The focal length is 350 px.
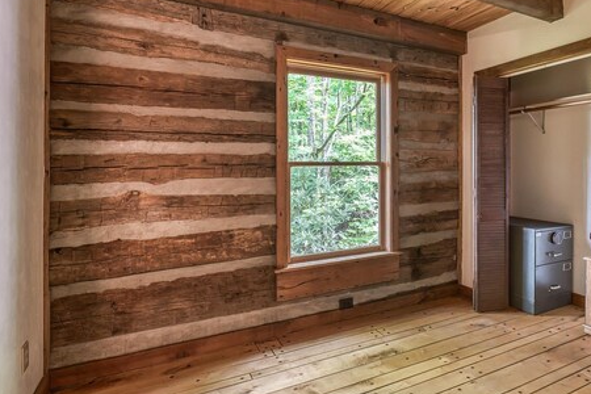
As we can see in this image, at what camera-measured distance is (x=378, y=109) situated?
3324 mm

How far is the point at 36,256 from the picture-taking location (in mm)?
2173

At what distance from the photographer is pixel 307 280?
3008 mm

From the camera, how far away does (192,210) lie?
266 cm

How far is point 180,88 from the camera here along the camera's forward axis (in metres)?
2.58

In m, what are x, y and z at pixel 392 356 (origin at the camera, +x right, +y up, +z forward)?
(0.72, -1.17, 2.58)

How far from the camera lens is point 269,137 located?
285 cm

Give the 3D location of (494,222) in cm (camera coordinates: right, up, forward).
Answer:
(193, -25, 325)

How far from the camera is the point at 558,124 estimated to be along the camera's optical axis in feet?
11.0

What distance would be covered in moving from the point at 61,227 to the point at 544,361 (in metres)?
3.36

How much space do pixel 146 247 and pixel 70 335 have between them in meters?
0.68

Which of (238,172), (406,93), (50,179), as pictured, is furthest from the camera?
(406,93)

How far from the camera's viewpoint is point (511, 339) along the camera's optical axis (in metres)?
2.72

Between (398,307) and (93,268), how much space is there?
8.52 feet

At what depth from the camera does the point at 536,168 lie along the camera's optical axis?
11.8ft

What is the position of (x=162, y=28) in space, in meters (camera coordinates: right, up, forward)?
(-0.92, 1.18, 2.52)

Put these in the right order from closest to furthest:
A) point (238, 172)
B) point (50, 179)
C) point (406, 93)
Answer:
1. point (50, 179)
2. point (238, 172)
3. point (406, 93)

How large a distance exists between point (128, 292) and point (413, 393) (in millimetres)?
1971

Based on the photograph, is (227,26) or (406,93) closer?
(227,26)

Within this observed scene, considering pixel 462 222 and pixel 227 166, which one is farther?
pixel 462 222

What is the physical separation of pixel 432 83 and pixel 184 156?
251cm

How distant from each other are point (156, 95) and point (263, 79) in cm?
79

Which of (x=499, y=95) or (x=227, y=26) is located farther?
(x=499, y=95)
